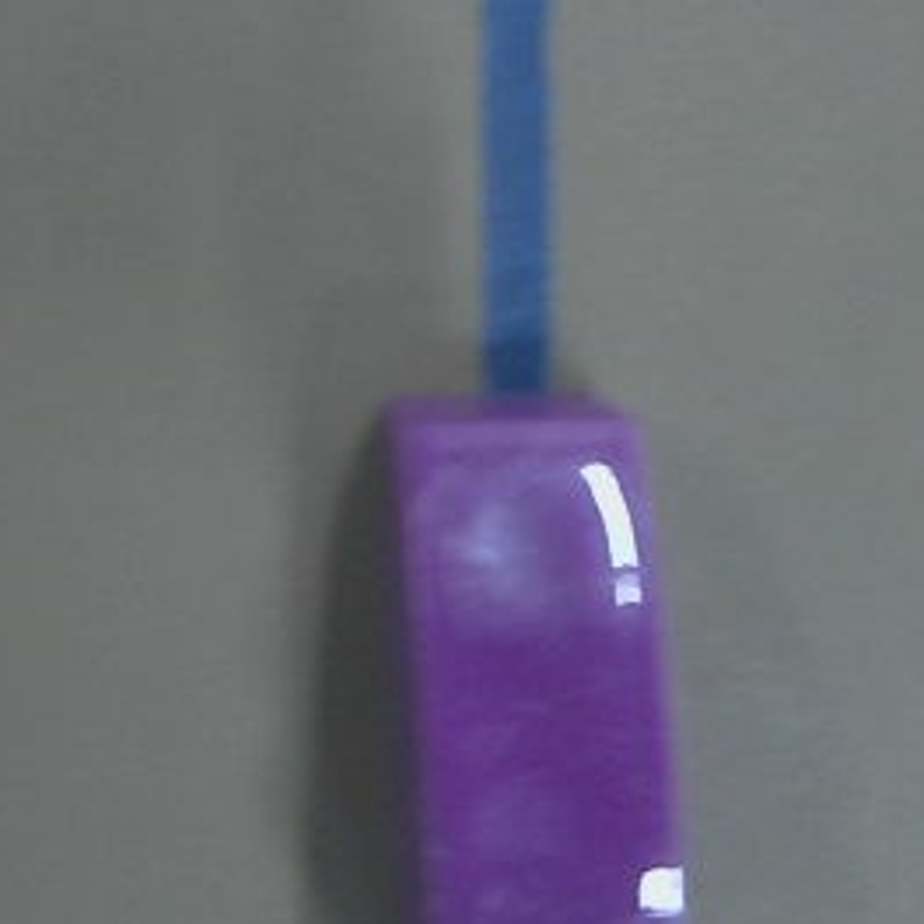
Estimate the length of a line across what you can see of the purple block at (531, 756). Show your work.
Physical size ~ 3.1 cm
Edge pixels: (418, 764), (666, 747)
Apparent size = sqrt((666 - 418)**2 + (764 - 747)**2) = 249 px
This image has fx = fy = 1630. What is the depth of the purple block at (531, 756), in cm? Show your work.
Depth = focal length * physical size / apparent size = 1630 * 3.1 / 249 = 20.3 cm
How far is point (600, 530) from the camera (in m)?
0.20
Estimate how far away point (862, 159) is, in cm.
22.9
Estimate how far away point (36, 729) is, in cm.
22.3
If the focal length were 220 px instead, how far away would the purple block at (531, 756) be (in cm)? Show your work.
Depth = focal length * physical size / apparent size = 220 * 3.1 / 249 = 2.7 cm
